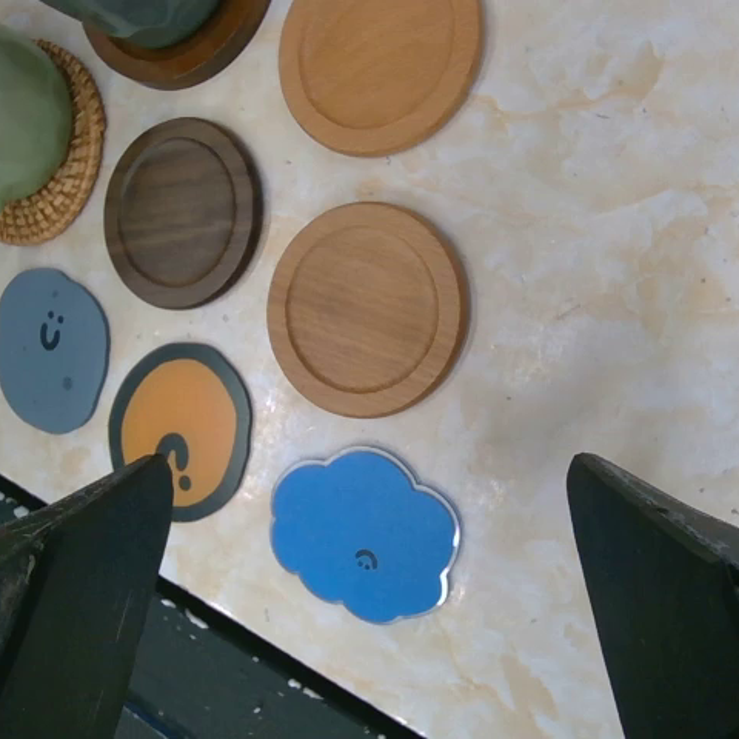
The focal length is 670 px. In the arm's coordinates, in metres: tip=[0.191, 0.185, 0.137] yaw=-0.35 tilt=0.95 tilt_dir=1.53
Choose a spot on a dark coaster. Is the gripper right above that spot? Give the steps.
Dark coaster: pixel (183, 200)
Where the gripper would land: (495, 430)
Offset right in the image ≈ -0.146 m
Offset up in the image ≈ 0.103 m
Image right, in the arm's axes = (cos(yaw), sin(yaw)) = (cos(-0.35), sin(-0.35)) = (0.939, -0.343)
Image up, in the arm's axes = (-sin(yaw), cos(yaw)) = (0.343, 0.939)
Move = offset right · image right + offset up · image up = -0.146 · (0.939, -0.343) + 0.103 · (0.343, 0.939) = (-0.102, 0.147) m
Target = tip + move = (0.191, 0.185) + (-0.102, 0.147) = (0.089, 0.332) m
Distance to move = √((-0.102)² + 0.147²) = 0.179 m
Lined up (within 0.02 m)? 0.179 ≥ 0.02, so no
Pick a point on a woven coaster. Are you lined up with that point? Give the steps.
Woven coaster: pixel (34, 219)
Where the gripper would land: (495, 430)
Offset right in the image ≈ -0.243 m
Offset up in the image ≈ 0.104 m
Image right, in the arm's axes = (cos(yaw), sin(yaw)) = (cos(-0.35), sin(-0.35)) = (0.939, -0.343)
Image up, in the arm's axes = (-sin(yaw), cos(yaw)) = (0.343, 0.939)
Move = offset right · image right + offset up · image up = -0.243 · (0.939, -0.343) + 0.104 · (0.343, 0.939) = (-0.193, 0.181) m
Target = tip + move = (0.191, 0.185) + (-0.193, 0.181) = (-0.002, 0.366) m
Distance to move = √((-0.193)² + 0.181²) = 0.265 m
Lined up (within 0.02 m)? 0.265 ≥ 0.02, so no
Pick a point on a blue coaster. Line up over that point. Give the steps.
Blue coaster: pixel (365, 527)
Where the gripper would land: (495, 430)
Offset right in the image ≈ -0.056 m
Offset up in the image ≈ -0.044 m
Image right, in the arm's axes = (cos(yaw), sin(yaw)) = (cos(-0.35), sin(-0.35)) = (0.939, -0.343)
Image up, in the arm's axes = (-sin(yaw), cos(yaw)) = (0.343, 0.939)
Move = offset right · image right + offset up · image up = -0.056 · (0.939, -0.343) + (-0.044) · (0.343, 0.939) = (-0.068, -0.022) m
Target = tip + move = (0.191, 0.185) + (-0.068, -0.022) = (0.123, 0.163) m
Distance to move = √((-0.068)² + (-0.022)²) = 0.071 m
Already lined up (within 0.02 m)? 0.071 ≥ 0.02, so no
